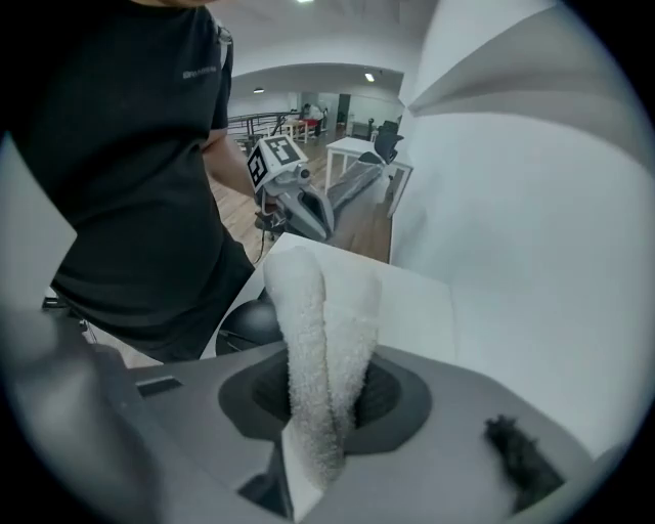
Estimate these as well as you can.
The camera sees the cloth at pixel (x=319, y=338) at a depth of 7 centimetres.
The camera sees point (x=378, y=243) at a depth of 166 centimetres.
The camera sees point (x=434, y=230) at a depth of 70 centimetres.
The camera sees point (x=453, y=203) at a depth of 54 centimetres.
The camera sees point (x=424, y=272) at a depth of 68 centimetres.
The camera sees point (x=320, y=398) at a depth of 6 centimetres.
